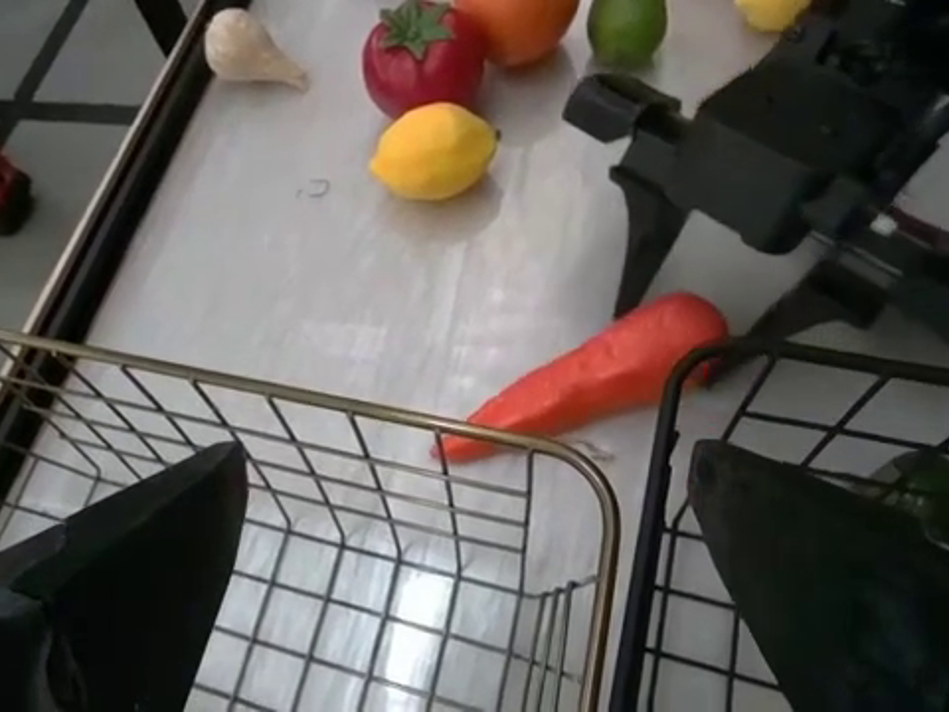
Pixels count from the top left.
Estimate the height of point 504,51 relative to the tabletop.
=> 3.0 cm.
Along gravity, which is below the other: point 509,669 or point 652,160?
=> Point 509,669.
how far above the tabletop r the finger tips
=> 19.9 cm.
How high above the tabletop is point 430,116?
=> 4.9 cm.
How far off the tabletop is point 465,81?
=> 4.1 cm.
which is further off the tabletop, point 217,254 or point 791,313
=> Point 791,313.
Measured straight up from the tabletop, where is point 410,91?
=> 4.7 cm.
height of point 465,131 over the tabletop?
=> 4.3 cm.
